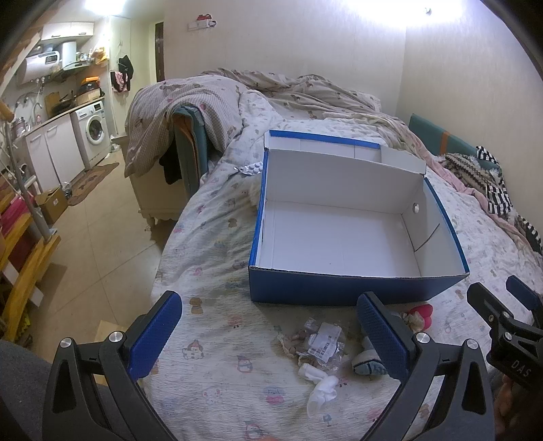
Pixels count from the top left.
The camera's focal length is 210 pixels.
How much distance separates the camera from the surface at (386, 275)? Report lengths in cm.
approx. 33.3 cm

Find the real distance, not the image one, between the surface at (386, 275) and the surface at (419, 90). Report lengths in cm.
approx. 178.7 cm

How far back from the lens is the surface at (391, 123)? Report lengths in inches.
approx. 37.4 in

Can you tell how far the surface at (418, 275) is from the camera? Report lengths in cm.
approx. 33.2 cm

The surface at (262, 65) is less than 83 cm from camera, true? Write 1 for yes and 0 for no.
0

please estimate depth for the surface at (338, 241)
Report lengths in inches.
approx. 14.9 in

